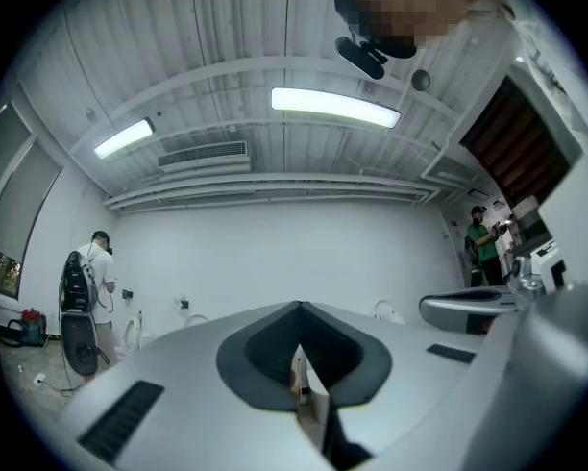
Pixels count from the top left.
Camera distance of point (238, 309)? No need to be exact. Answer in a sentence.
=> The distance from the camera to point (238, 309) comes out to 1.5 m.
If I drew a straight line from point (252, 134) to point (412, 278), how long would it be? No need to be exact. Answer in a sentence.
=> The real-world distance between point (252, 134) and point (412, 278) is approximately 2.9 m.
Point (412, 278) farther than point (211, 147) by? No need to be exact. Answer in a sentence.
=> Along the optical axis, point (412, 278) is offset behind point (211, 147) by 0.3 m.
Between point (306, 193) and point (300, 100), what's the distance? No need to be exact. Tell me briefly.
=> Point (306, 193) and point (300, 100) sit about 1.3 m from each other.
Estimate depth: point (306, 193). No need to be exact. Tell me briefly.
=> The camera sees point (306, 193) at a depth of 2.2 m.
